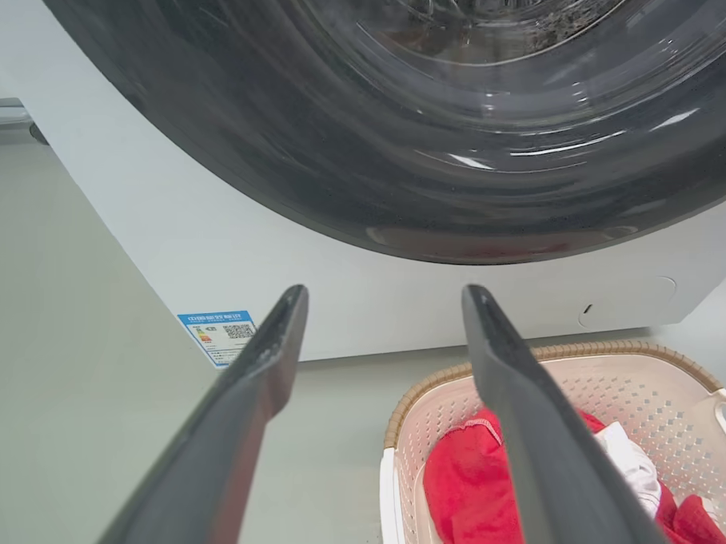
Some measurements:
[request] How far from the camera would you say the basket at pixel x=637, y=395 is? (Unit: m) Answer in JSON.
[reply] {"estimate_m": 0.346}
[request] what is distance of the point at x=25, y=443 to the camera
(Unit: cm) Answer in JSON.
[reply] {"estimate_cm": 41.4}
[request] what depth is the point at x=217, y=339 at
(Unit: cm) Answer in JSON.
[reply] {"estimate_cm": 37.1}
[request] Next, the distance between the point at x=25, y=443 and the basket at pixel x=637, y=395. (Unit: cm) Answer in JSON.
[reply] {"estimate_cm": 62.7}
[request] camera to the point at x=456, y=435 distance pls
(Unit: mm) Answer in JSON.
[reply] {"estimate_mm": 329}
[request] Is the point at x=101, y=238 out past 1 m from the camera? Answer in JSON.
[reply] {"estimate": false}
